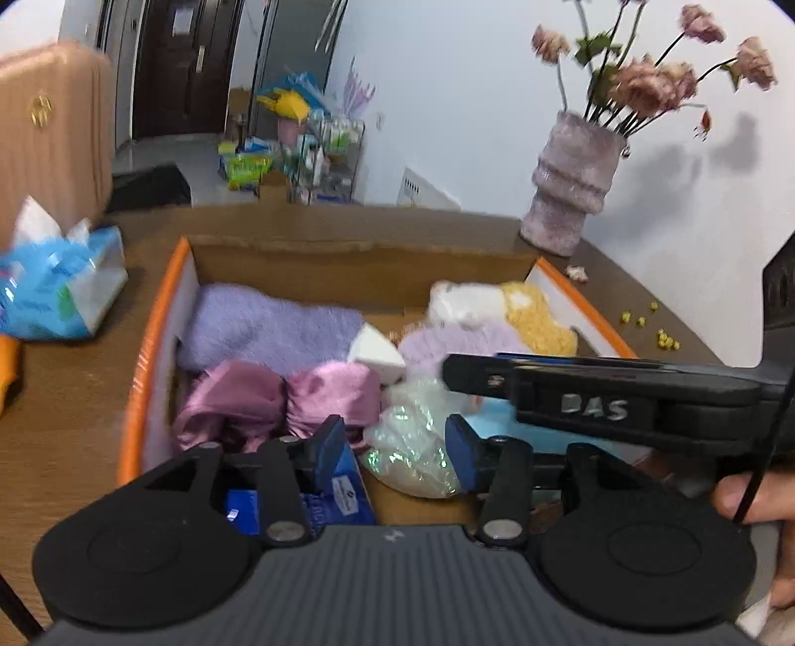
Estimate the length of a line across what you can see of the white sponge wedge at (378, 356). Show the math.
Physical span ≈ 4.1 cm
Edge pixels: (353, 339), (404, 374)
Span in pixels = sqrt((404 - 353)^2 + (374 - 339)^2) = 62 px
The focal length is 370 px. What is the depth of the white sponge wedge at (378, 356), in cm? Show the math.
Depth = focal length * physical span / span in pixels = 370 * 4.1 / 62 = 24.5 cm
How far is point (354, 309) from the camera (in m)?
0.313
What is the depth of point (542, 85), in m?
0.762
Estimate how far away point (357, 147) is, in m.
1.788
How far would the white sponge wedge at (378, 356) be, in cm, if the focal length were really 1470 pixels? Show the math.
Depth = focal length * physical span / span in pixels = 1470 * 4.1 / 62 = 97.2 cm
